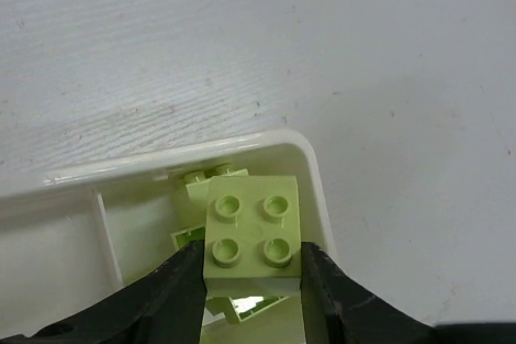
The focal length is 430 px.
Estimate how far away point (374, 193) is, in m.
0.29
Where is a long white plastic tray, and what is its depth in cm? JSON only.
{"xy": [24, 252], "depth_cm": 19.0}
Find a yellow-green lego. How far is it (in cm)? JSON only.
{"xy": [254, 233], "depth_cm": 14.3}
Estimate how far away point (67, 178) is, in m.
0.15
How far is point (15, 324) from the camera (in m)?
0.19
